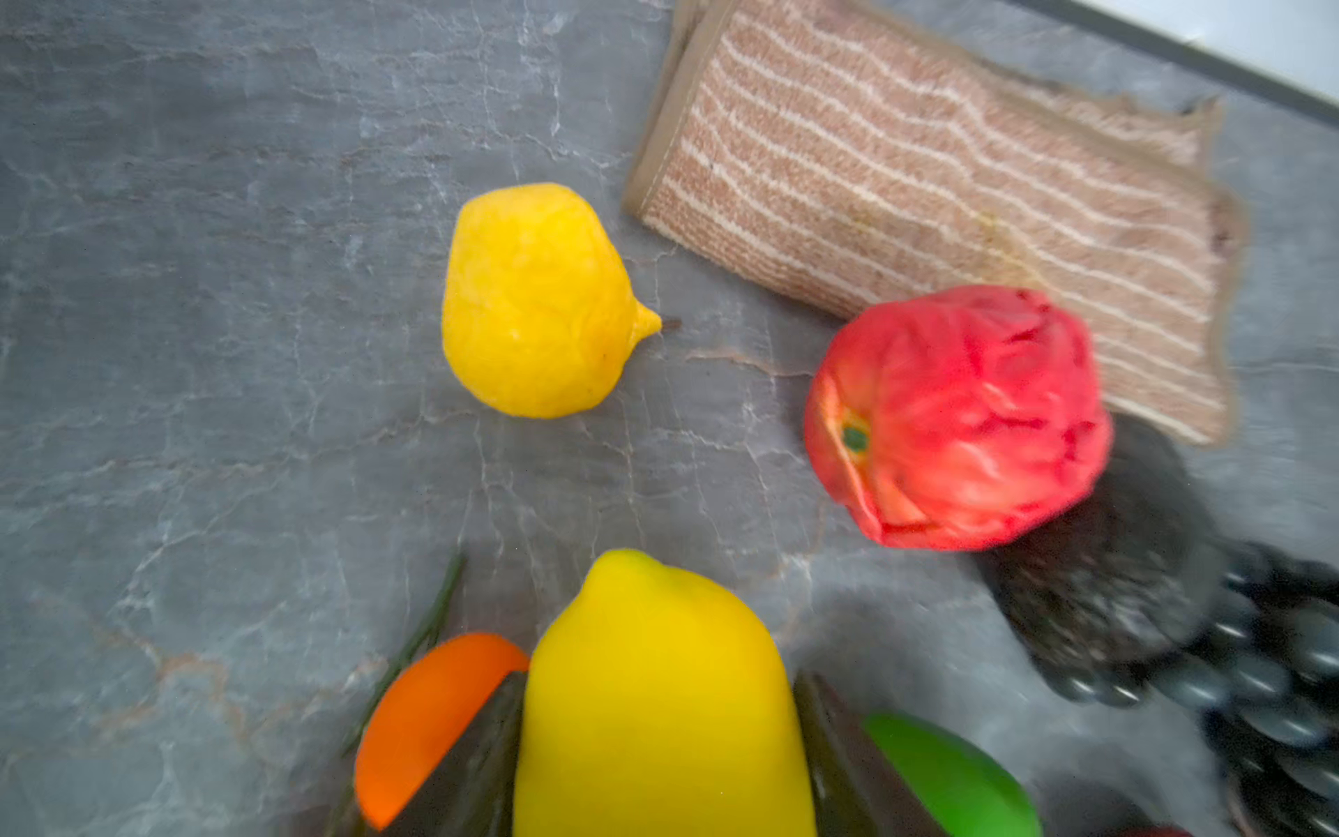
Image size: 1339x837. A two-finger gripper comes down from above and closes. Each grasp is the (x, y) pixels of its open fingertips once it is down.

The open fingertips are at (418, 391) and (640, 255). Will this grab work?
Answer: Yes

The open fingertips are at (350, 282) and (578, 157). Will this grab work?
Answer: No

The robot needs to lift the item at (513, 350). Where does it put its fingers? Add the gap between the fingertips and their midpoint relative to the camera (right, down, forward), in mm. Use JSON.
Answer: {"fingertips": [[407, 356], [665, 302]], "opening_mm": 72, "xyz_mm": [-35, -26, 132]}

